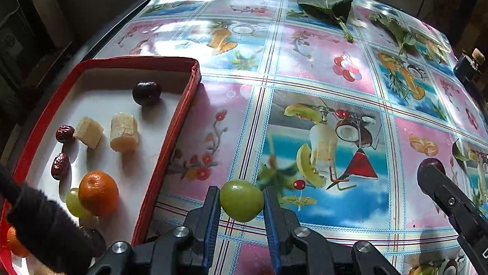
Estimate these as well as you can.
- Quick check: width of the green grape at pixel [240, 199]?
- 2.5 cm
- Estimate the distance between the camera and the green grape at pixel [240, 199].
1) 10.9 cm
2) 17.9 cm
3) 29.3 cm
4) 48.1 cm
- 1
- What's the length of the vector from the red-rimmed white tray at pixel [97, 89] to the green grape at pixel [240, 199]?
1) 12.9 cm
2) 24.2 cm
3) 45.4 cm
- 2
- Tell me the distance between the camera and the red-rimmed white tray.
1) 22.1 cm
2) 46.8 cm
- 1
